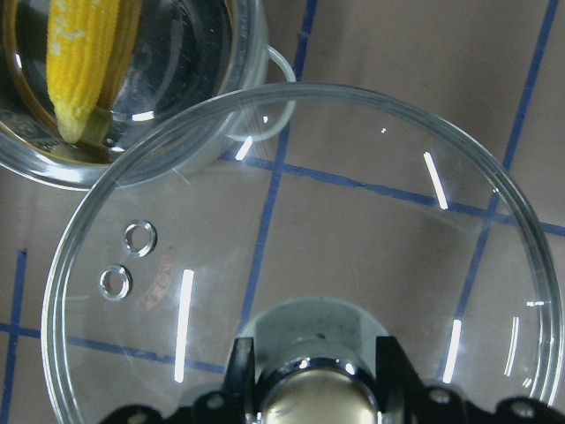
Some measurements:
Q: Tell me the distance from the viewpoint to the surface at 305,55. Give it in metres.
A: 0.41 metres
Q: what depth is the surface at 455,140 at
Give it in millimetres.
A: 191 millimetres
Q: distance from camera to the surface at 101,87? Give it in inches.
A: 14 inches
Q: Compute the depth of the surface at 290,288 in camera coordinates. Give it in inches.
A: 18 inches
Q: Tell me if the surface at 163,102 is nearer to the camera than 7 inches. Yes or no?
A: no
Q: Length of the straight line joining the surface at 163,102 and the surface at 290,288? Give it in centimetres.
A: 23 centimetres
